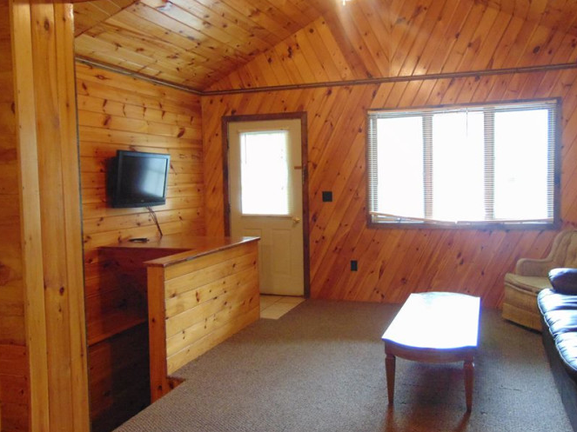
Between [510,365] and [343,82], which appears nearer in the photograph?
[510,365]

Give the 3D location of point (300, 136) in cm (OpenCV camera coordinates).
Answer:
(13, -87, 554)

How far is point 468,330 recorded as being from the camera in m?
3.00

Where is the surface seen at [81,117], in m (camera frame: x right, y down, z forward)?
(-1.65, -0.78, 4.08)

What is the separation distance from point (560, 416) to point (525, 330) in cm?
158

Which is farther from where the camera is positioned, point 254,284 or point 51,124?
point 254,284

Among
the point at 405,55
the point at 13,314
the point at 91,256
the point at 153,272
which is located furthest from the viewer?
the point at 405,55

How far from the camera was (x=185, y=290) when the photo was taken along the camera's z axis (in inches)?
142

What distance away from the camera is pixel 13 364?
2.09 metres

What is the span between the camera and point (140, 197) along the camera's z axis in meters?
4.60

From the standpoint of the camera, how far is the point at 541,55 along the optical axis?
470cm

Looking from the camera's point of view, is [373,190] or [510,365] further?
[373,190]

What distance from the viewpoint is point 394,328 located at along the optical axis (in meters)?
3.08

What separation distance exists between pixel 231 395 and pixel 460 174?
3.17 m

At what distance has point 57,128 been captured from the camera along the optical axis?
2.18 m

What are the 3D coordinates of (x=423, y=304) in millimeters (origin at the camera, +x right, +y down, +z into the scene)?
(978, 643, 3656)

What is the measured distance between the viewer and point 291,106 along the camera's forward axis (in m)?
5.56

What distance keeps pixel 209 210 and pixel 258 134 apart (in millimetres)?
1071

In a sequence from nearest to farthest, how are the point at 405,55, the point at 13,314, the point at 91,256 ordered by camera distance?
1. the point at 13,314
2. the point at 91,256
3. the point at 405,55

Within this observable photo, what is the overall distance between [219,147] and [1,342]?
13.2 ft

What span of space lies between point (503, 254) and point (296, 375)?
2.65 meters

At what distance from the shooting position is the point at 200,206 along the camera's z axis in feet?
19.3

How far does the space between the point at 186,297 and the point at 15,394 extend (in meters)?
1.57
